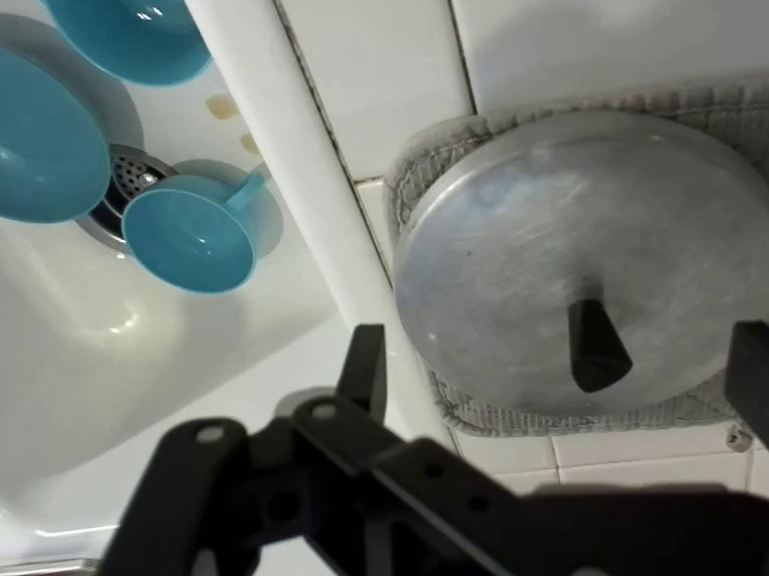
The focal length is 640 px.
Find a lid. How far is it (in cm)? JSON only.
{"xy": [601, 215], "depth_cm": 22.5}
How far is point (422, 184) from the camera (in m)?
0.250
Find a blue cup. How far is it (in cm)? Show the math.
Location: (190, 221)
Edge pixels: (123, 233), (257, 233)
Apparent size = 257 - 123 = 134 px
True size ≈ 10.0 cm
Depth = focal length × true size / apparent size = 640 × 10.0 / 134 = 47.8 cm
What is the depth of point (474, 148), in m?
0.238
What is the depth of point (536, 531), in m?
0.077
